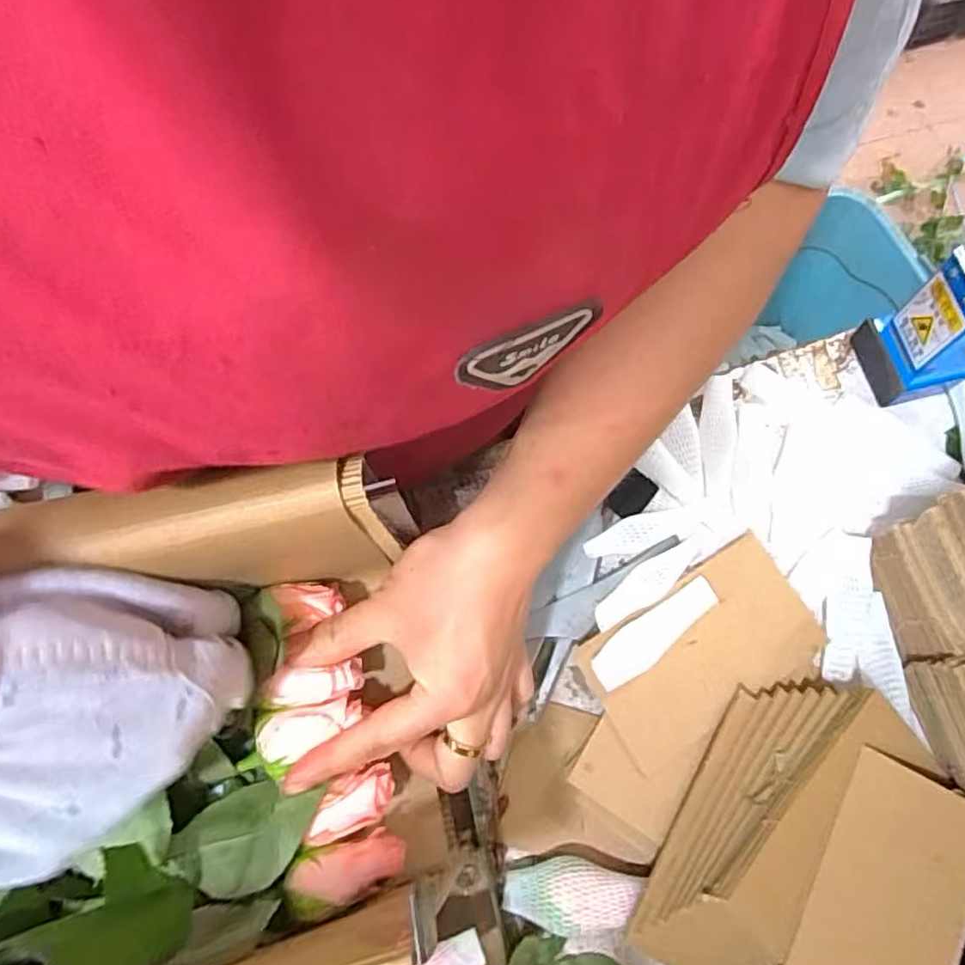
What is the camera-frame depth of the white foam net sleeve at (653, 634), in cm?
37.9
